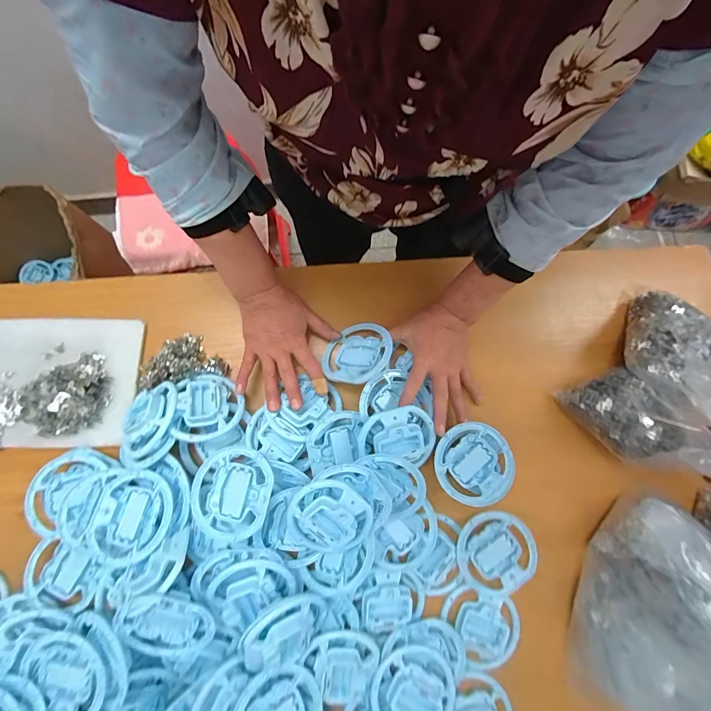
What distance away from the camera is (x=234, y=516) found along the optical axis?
0.422 m

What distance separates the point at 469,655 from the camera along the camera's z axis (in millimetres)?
456

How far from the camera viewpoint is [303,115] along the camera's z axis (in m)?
0.262

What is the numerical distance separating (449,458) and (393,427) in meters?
0.100

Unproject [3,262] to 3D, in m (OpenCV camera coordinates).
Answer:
(-1.150, -0.303, 1.151)

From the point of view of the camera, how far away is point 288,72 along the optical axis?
9.01 inches

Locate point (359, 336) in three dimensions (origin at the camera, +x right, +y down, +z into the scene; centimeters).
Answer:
(0.6, -2.8, 52.5)

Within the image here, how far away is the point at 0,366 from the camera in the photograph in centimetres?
52.6

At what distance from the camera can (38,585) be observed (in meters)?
0.460

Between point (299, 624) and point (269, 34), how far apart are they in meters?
0.537

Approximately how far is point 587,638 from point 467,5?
64.1 centimetres

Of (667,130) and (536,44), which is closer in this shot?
(536,44)

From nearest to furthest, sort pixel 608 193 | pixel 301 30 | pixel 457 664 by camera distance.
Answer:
1. pixel 301 30
2. pixel 608 193
3. pixel 457 664

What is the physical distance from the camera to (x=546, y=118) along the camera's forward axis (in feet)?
0.799

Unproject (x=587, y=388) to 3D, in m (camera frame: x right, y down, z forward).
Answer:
(0.329, 0.047, 0.499)

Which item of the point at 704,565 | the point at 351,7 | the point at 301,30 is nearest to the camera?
the point at 351,7

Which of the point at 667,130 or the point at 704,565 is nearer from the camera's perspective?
the point at 667,130

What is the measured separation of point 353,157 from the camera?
31.6 cm

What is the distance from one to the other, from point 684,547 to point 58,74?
1372mm

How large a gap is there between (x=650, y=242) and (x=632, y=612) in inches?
62.71

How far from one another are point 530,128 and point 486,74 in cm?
8.4

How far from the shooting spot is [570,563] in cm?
50.5
